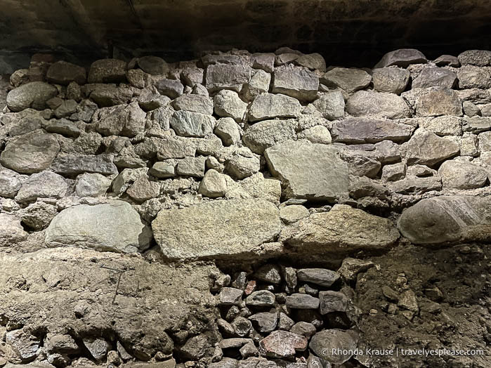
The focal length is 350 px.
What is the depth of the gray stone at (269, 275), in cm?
119.9
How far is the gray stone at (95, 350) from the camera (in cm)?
102.6
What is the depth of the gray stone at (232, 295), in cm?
114.1
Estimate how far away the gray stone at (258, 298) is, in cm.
114.6
